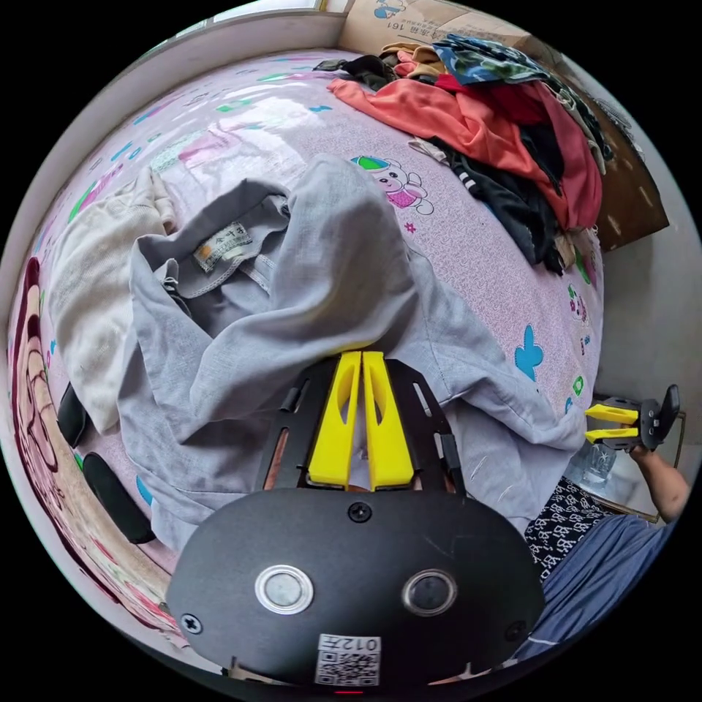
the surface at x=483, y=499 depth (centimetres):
18.5
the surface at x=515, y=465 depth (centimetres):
19.5
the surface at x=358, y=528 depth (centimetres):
4.3
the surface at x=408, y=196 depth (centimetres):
20.9
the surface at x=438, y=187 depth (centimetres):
22.1
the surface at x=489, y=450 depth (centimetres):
19.2
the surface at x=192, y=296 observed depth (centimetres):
13.3
